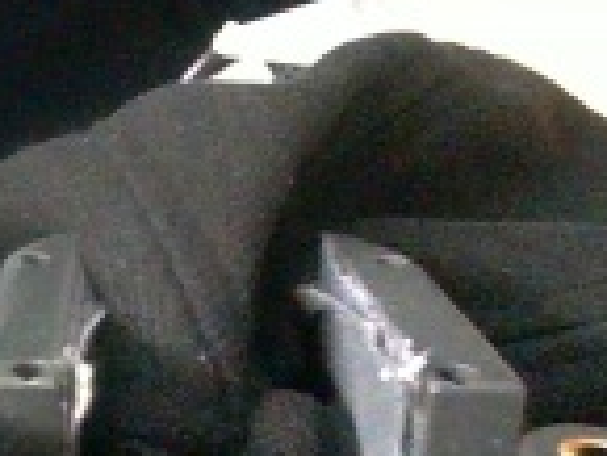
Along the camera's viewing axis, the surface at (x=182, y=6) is one hundred twenty-five centimetres out.
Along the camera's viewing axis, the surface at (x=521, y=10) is fifty-four centimetres out.
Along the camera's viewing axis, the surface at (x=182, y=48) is one hundred twenty-nine centimetres out.
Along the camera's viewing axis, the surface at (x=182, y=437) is nine centimetres out.
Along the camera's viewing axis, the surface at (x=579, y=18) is fifty-two centimetres out.
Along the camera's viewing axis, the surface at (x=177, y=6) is one hundred twenty-five centimetres out.
